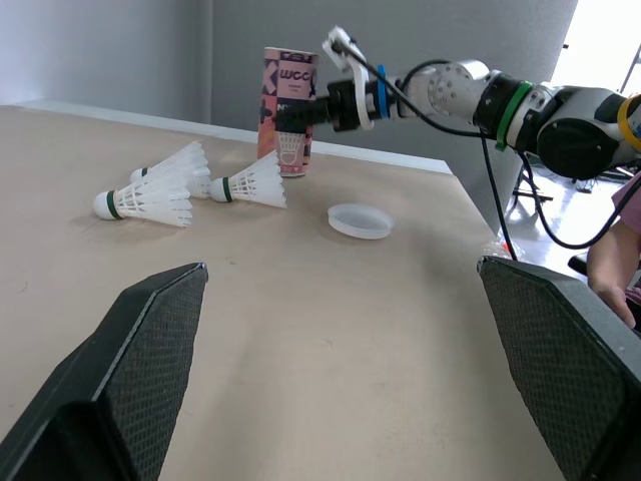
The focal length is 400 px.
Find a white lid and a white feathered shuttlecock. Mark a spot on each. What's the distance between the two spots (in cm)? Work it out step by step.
White lid: at (362, 220), depth ≈ 43.1 cm
White feathered shuttlecock: at (258, 182), depth ≈ 43.0 cm
Offset across the image ≈ 11.9 cm
Depth offset = 43.1 − 43.0 = 0.1 cm
Distance = √(offset across the image² + depth offset²) = √(11.9² + 0.1²) = 11.9 cm
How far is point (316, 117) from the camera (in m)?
0.479
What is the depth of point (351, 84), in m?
0.453
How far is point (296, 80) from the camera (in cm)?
49.7
